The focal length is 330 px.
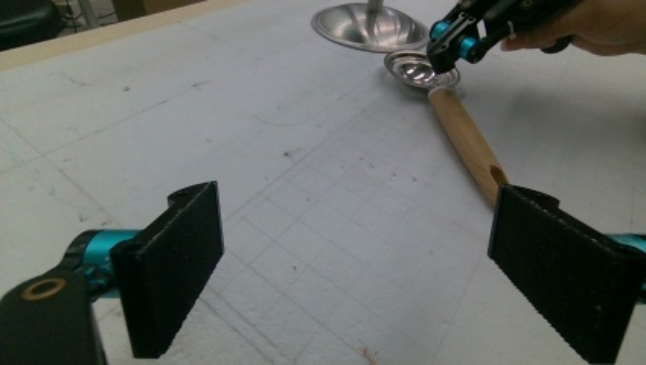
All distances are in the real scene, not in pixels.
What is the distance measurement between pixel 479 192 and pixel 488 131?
0.09m

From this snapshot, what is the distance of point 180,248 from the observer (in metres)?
0.07

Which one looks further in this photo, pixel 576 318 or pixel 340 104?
pixel 340 104

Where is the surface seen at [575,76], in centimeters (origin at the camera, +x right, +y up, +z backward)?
(30.1, 12.7, -39.2)

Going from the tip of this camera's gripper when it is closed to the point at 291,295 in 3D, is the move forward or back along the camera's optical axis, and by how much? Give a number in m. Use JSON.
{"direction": "forward", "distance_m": 0.044}

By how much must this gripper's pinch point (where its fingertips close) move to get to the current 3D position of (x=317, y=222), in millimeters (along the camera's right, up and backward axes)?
(-13, -16, -78)

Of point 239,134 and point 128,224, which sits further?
point 239,134

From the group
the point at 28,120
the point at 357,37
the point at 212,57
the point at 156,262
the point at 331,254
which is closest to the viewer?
the point at 156,262

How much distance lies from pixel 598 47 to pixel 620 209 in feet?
0.44

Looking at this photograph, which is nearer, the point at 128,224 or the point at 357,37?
the point at 128,224

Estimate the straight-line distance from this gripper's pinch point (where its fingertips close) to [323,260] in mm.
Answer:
69

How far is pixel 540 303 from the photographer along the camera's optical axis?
0.08m

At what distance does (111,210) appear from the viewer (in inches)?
7.18

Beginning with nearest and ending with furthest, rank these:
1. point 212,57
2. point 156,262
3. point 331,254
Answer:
point 156,262
point 331,254
point 212,57

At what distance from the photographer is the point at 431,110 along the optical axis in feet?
0.98

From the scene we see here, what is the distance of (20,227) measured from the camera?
0.554ft

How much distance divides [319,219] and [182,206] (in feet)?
0.40

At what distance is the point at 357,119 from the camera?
276 millimetres

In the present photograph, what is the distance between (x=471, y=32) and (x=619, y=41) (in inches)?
4.48

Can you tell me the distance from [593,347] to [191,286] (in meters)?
0.09

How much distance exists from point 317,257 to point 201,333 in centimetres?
6.5

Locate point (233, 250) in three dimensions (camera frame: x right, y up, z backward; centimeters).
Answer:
(-4.7, -3.5, -17.2)

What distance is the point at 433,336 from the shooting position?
15.0 cm

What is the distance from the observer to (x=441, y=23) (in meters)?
0.26

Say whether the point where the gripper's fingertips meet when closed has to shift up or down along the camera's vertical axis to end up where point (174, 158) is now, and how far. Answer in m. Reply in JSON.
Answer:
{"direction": "up", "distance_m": 0.023}

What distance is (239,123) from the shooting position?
0.25m

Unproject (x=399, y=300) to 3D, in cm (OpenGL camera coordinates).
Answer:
(3.8, -5.8, -16.2)
